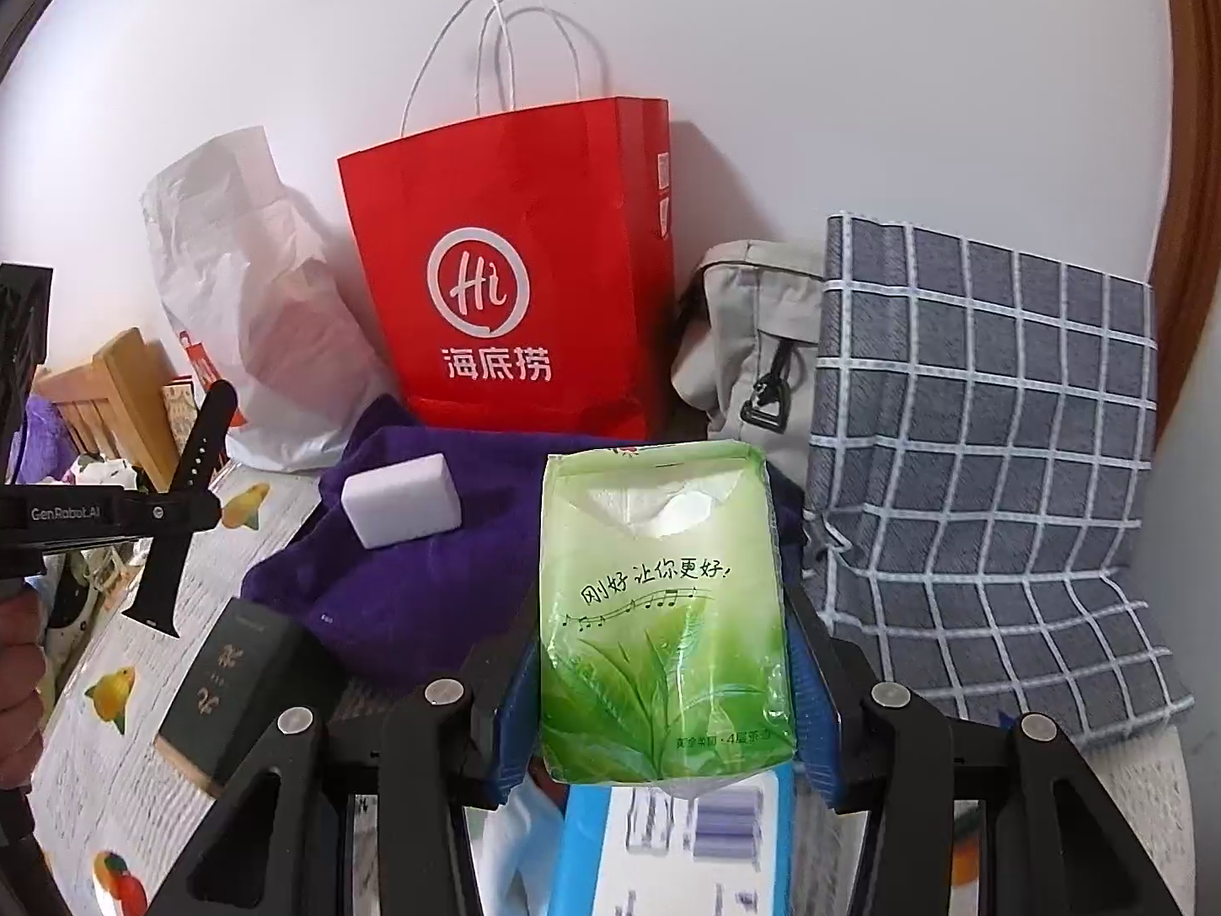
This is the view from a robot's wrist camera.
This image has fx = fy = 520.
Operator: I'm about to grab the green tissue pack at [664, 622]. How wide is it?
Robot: 5.1 centimeters
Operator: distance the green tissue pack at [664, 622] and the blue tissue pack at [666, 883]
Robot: 12.5 centimeters
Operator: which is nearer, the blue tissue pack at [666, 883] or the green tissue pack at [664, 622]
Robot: the green tissue pack
